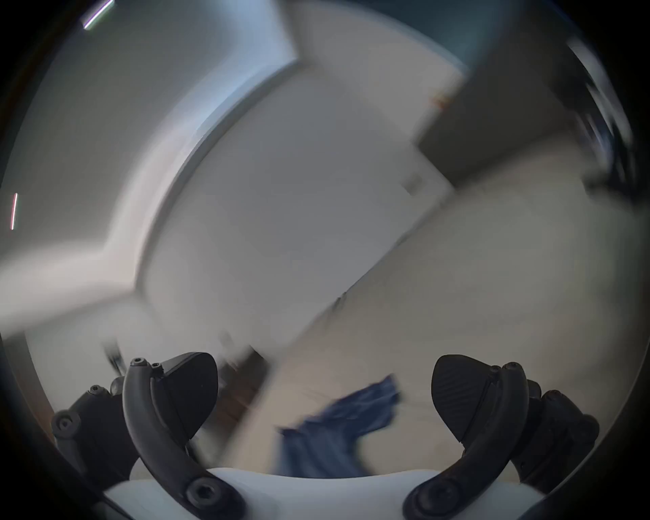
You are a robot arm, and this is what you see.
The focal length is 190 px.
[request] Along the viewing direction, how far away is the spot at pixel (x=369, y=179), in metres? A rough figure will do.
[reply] 1.3 m.
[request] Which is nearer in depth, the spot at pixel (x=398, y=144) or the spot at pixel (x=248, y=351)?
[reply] The spot at pixel (x=398, y=144).
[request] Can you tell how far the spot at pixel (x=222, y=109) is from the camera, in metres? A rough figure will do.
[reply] 1.3 m.
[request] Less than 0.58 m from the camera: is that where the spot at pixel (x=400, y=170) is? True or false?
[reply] False.
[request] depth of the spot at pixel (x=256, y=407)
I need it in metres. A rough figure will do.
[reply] 1.1 m.
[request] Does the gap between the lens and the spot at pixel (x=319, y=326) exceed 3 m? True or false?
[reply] False.
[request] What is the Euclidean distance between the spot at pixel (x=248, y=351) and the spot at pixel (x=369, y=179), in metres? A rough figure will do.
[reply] 1.9 m.
